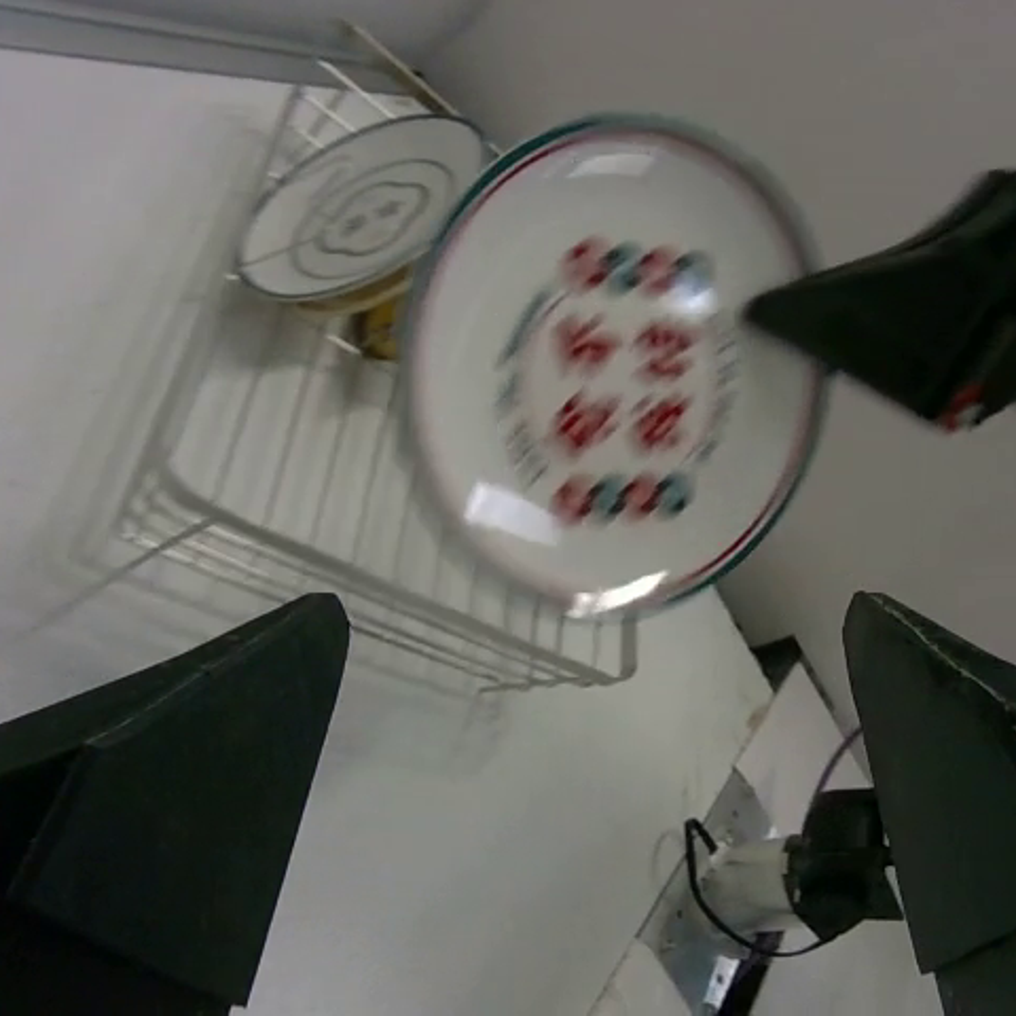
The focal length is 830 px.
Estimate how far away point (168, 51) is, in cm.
56.1
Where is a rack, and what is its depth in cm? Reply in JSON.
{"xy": [274, 485], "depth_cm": 49.6}
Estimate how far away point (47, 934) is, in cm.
7.4
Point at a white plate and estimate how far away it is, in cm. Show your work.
Location: (612, 434)
Edges: (595, 120), (630, 607)
Span in the image = √((630 − 595)² + (607 − 120)²) = 488 px
Physical span ≈ 17.1 cm
Distance = focal length × physical span ÷ span in the image = 830 × 17.1 ÷ 488 = 29.1 cm
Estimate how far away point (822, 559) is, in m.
0.87
